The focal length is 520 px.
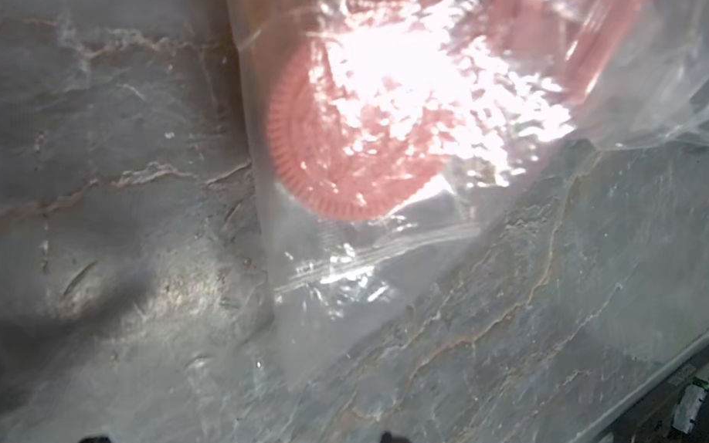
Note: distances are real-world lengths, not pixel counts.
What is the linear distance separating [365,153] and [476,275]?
115 millimetres

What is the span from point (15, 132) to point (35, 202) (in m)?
0.01

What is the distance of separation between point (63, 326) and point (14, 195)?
2.9 cm

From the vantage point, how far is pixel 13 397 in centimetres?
9.6

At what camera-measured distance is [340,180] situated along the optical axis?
0.384ft

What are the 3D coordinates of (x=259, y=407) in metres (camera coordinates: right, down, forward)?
(-0.028, 0.049, 0.149)

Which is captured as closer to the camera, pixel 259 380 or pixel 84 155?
pixel 84 155

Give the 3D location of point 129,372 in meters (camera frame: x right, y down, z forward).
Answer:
(-0.052, 0.033, 0.115)

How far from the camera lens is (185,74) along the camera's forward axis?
0.358ft

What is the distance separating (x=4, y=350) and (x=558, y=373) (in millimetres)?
266

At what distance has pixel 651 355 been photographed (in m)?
0.40

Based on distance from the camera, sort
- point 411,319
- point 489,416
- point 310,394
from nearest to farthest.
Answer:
point 310,394 → point 411,319 → point 489,416

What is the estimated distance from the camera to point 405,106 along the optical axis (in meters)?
0.12

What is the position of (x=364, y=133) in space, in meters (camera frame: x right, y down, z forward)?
(0.001, -0.018, 0.115)

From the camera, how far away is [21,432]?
3.92 inches

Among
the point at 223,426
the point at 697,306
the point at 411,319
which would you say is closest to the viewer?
the point at 223,426

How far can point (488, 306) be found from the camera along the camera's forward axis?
0.23 m

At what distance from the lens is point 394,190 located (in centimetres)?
12.6

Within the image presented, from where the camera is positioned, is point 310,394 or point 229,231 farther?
point 310,394

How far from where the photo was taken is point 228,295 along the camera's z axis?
0.13m

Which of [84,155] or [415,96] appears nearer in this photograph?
[84,155]

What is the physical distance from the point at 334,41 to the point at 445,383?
0.498 feet

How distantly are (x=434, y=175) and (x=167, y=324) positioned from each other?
0.07m
